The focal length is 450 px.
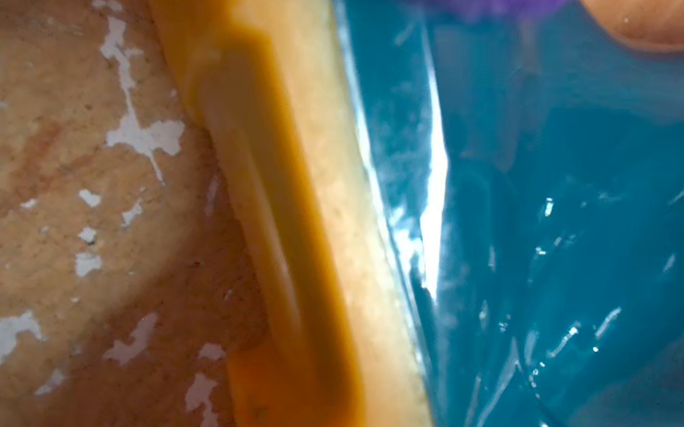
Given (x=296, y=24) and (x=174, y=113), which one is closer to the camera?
(x=296, y=24)

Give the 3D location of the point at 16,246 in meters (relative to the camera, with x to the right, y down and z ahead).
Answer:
(-0.071, 0.007, 0.101)

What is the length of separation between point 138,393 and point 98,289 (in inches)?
0.99

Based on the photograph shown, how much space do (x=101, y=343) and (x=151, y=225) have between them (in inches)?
1.12

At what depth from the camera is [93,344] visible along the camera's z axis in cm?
10.4

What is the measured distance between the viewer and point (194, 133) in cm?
11.7

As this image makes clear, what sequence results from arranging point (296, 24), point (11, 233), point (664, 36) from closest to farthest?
point (296, 24), point (11, 233), point (664, 36)

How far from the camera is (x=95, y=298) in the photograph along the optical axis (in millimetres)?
105

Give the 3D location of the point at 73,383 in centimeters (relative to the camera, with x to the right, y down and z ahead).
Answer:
(-6.1, 3.7, 10.2)

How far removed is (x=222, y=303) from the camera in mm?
116

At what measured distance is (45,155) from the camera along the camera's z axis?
104 mm

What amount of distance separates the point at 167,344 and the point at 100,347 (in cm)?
1.4

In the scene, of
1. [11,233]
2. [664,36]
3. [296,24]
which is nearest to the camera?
[296,24]

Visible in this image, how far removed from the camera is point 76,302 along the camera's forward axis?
0.104 m

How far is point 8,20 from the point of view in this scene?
104mm

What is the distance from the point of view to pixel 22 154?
0.103 m

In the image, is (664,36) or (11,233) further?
(664,36)

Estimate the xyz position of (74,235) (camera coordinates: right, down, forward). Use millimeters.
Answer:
(-61, 5, 105)

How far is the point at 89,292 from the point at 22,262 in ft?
0.047

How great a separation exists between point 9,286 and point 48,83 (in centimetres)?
4.3

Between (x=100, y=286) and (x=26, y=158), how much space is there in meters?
0.030

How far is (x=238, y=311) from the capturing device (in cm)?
11.7
